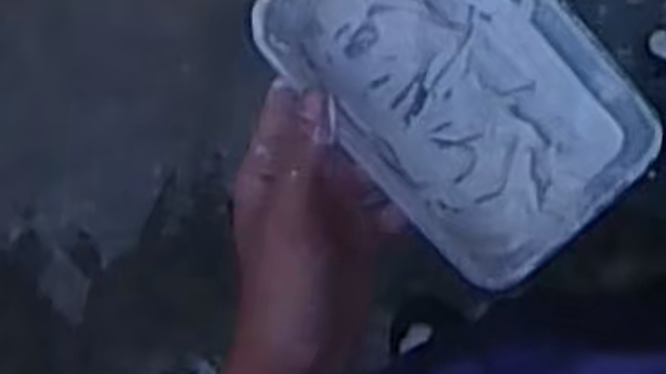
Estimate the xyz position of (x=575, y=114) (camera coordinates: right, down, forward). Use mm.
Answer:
(115, -34, 587)

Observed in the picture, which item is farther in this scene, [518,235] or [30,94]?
[30,94]

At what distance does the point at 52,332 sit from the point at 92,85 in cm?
32.3

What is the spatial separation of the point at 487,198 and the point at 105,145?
3.755ft

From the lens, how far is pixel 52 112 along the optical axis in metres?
1.671

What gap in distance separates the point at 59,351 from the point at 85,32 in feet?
1.353

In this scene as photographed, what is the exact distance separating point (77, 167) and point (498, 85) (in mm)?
1157

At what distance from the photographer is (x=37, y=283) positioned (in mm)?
1688

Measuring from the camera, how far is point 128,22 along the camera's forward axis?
1.652 m

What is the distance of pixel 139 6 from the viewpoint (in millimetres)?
1651

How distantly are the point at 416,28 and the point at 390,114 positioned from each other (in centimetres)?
4.2

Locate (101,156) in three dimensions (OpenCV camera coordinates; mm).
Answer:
(-299, -41, 1668)

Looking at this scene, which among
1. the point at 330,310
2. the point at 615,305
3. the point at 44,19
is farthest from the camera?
the point at 44,19

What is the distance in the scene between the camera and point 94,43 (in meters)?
1.658

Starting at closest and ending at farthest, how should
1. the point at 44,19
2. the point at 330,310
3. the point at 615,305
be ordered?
the point at 330,310, the point at 615,305, the point at 44,19

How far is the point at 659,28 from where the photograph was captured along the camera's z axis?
1505 mm

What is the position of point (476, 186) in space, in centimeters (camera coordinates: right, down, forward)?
(6.7, 0.0, 58.4)

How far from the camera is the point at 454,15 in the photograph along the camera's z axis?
23.05 inches

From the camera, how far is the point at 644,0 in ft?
4.992

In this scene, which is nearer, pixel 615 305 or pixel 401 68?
pixel 401 68

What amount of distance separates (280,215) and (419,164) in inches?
3.17

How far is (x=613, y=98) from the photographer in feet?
1.870
